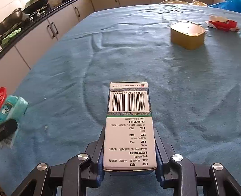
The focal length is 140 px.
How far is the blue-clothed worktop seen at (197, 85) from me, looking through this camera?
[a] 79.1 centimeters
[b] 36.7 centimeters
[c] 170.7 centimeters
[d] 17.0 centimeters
d
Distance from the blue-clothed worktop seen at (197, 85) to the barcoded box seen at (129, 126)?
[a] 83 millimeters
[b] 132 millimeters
b
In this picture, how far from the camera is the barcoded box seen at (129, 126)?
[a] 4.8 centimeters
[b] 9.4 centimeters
b
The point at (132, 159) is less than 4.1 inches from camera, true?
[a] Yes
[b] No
a
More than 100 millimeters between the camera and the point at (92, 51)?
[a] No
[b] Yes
b
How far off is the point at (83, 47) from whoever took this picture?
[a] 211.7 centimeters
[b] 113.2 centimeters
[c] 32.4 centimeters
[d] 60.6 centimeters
c
